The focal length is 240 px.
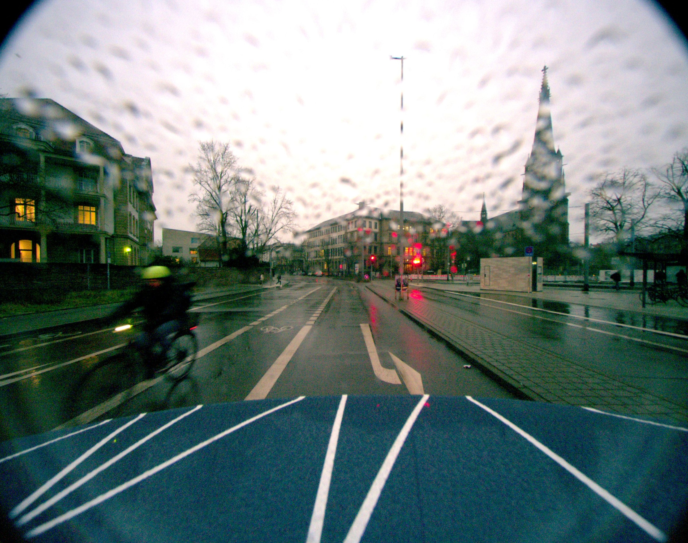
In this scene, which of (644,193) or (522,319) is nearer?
(522,319)

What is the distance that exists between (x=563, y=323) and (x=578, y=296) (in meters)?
13.0

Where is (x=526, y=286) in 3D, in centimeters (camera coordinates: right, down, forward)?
(1389, 96, 1852)

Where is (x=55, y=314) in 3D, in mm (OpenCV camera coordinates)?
(-11770, 1617, 9797)

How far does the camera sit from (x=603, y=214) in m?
40.9

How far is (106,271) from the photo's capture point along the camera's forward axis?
70.1ft

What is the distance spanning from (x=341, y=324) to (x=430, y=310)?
381 centimetres

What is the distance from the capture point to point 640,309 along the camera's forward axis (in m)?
11.1

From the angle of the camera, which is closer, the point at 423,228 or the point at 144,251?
the point at 144,251

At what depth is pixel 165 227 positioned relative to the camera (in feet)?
247

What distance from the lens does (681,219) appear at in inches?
1593

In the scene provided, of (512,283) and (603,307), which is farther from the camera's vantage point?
(512,283)

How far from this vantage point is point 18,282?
60.2 ft

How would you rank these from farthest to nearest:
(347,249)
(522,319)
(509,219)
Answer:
1. (347,249)
2. (522,319)
3. (509,219)

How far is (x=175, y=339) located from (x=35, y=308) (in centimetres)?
1332

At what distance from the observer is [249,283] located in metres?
34.5

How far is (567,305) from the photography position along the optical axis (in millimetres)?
12261

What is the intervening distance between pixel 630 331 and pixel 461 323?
498 centimetres

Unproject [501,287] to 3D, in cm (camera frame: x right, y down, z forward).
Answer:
(1288, 108, 2000)

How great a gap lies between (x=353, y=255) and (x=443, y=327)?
214 ft

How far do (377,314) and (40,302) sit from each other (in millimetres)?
15077

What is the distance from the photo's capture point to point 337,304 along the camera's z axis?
1302 cm

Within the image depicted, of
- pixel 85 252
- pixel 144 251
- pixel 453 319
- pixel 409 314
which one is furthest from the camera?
pixel 144 251
